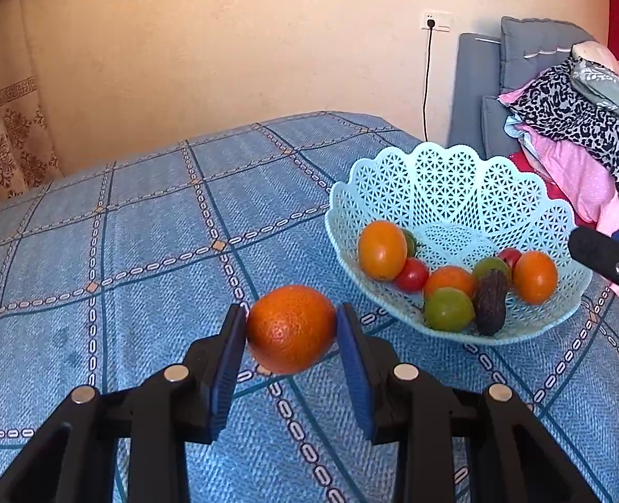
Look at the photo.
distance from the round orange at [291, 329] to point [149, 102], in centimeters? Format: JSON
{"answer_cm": 103.7}
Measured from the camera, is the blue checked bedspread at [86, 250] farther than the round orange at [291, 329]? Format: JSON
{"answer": true}
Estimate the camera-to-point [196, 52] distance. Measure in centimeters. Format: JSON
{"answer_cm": 82.4}
